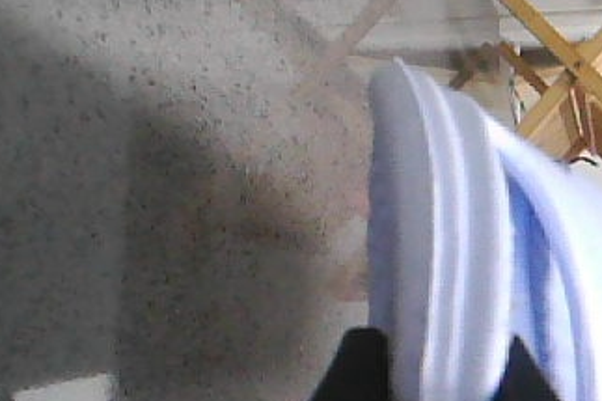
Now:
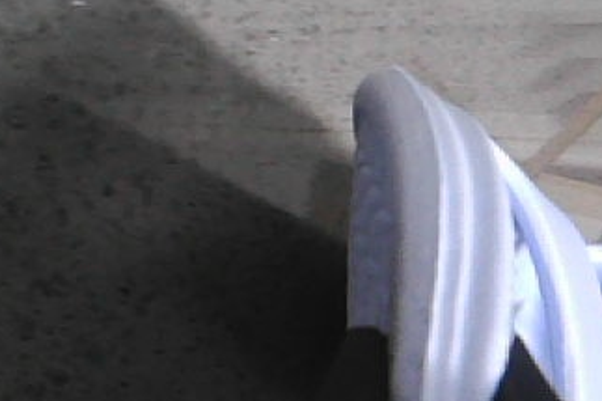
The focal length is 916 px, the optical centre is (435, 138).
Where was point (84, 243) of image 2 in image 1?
out of view
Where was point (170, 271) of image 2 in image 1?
out of view
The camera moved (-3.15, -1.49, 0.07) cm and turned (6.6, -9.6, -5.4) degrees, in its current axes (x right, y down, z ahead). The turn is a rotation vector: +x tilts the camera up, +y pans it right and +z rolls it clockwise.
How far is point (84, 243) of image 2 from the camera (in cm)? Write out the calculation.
Match in image 1: out of view, so can't triangulate
Depth ≈ 17.1 cm
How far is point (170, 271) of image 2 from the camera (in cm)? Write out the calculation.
Match in image 1: out of view, so can't triangulate
Depth ≈ 19.5 cm
